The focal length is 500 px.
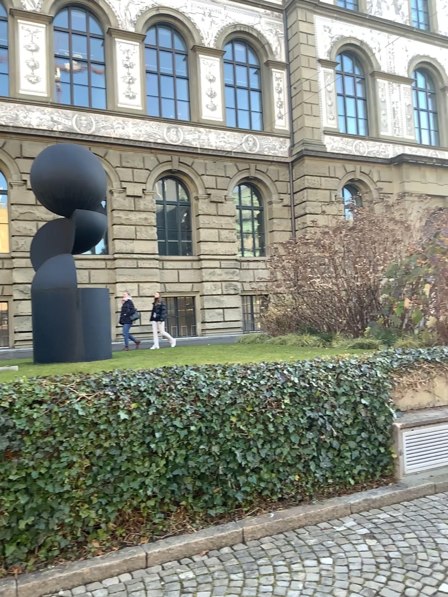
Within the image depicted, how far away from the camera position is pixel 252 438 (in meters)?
4.10

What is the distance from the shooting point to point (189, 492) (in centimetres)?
380

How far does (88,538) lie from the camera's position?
11.4 ft

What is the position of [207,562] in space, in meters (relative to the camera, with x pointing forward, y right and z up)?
(3.30, -0.10, -1.80)

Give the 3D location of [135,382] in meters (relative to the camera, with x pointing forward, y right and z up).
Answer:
(3.85, -0.68, -0.70)

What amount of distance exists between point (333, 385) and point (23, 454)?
2.69 meters

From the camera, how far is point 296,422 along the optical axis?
4301 millimetres

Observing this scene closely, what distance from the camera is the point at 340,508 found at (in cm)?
404

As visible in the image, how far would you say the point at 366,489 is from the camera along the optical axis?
172 inches

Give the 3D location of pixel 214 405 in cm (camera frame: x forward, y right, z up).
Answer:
(403, -7, -93)

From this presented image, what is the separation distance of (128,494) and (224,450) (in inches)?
31.9

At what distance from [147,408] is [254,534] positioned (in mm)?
1211

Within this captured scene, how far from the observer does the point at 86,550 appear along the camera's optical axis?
3428 millimetres

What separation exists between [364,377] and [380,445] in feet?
2.09

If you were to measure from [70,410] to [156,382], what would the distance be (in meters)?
0.71

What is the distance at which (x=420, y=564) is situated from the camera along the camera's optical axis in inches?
126

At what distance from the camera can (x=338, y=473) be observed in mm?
4383
